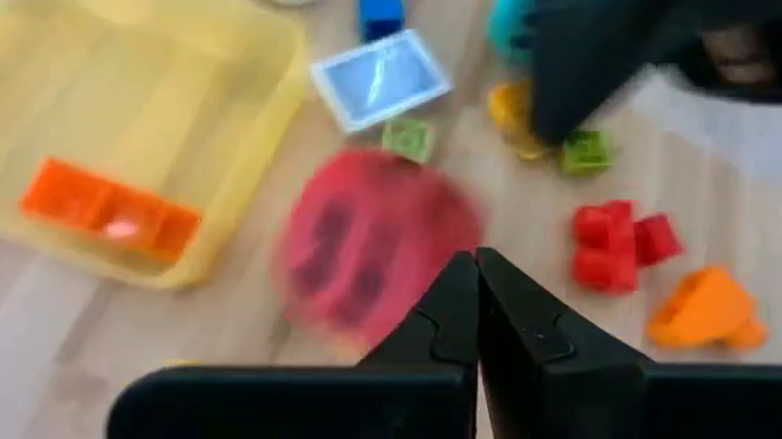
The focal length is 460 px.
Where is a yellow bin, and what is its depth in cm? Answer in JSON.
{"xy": [137, 69], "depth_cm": 34.3}
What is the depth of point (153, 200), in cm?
27.6
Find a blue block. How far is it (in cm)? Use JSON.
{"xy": [381, 12], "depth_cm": 36.2}
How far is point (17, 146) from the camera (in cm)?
30.8
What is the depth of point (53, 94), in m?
0.326
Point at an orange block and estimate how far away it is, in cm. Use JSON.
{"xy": [708, 315], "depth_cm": 31.1}
